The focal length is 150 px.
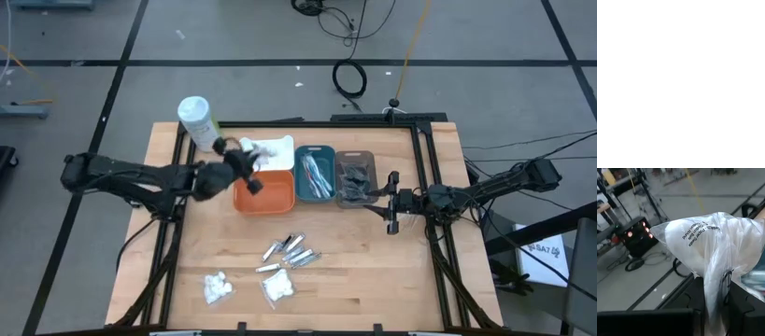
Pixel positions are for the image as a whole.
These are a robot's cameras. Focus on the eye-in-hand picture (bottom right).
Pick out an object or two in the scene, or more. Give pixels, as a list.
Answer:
- clear-wrapped white packet [710, 242]

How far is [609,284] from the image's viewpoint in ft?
7.045

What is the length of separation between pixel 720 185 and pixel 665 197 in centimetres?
154.0

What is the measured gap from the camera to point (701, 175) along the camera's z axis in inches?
172.26

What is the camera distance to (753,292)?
261 mm

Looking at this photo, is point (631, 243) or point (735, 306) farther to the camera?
point (631, 243)

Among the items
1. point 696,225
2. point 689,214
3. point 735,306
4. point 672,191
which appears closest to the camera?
point 735,306

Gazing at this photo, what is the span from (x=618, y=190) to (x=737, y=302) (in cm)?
266.9

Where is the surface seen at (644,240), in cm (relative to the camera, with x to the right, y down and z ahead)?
(-55.7, -17.8, 244.0)

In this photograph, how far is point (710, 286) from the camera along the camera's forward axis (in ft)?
0.272

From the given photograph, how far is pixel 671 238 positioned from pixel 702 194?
3507mm

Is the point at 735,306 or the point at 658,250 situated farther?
the point at 658,250

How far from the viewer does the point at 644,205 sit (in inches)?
138.22

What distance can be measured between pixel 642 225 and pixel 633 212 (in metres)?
1.090

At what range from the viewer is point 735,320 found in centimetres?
6.6

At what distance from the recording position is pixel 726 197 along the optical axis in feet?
9.040

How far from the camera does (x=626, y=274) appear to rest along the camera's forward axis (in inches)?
85.09

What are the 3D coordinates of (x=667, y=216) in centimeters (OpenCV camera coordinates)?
(-26.5, -71.0, 306.3)
